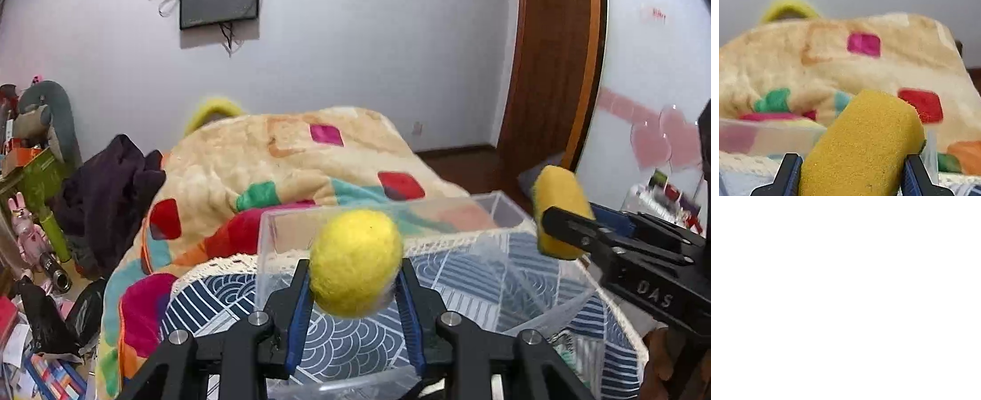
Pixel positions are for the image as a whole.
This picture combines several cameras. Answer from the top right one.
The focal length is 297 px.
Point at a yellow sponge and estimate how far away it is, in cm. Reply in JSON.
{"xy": [858, 172], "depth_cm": 10.5}
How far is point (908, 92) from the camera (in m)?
0.581
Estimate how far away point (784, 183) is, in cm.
9.4
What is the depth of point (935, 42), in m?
0.756
